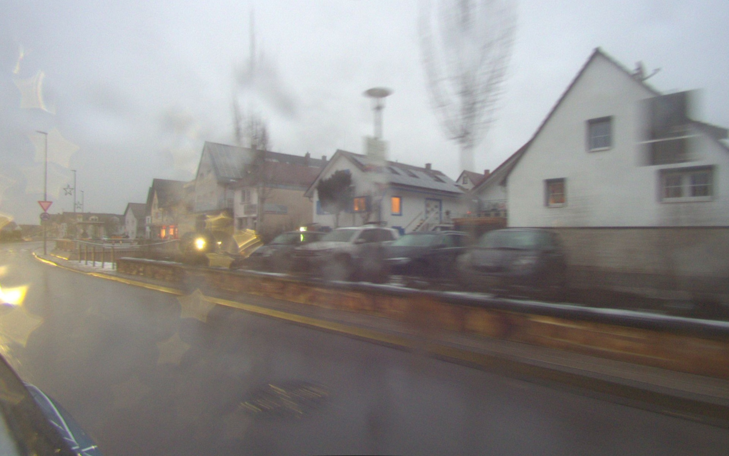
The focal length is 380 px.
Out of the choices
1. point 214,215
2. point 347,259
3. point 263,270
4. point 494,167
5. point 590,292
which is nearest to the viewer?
point 590,292

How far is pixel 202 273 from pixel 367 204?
17.0 meters

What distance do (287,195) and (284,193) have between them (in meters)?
0.30

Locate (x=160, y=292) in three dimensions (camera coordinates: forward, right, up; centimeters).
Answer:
(979, -514, -165)

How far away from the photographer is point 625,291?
14.6ft

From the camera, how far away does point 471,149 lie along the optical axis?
19.6 ft

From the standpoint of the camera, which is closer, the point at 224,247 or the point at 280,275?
the point at 280,275

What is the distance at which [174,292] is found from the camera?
30.5 feet

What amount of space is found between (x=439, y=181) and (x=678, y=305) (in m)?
32.6

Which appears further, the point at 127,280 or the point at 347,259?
the point at 127,280

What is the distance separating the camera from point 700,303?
396cm

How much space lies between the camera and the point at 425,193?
29794 millimetres

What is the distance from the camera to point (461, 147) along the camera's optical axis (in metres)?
6.04

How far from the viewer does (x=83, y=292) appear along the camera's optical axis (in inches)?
391

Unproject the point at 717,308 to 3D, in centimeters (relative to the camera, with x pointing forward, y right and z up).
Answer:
(380, 360, -79)

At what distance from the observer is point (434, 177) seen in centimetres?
3649

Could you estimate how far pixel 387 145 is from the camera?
344 inches

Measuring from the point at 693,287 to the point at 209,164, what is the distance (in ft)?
159

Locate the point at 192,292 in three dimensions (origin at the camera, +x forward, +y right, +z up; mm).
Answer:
(9476, -4170, -1585)

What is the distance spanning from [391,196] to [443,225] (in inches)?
273

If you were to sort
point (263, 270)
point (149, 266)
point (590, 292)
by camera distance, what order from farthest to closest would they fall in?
1. point (149, 266)
2. point (263, 270)
3. point (590, 292)

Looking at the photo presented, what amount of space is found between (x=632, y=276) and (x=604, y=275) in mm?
293

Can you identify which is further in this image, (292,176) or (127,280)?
(292,176)
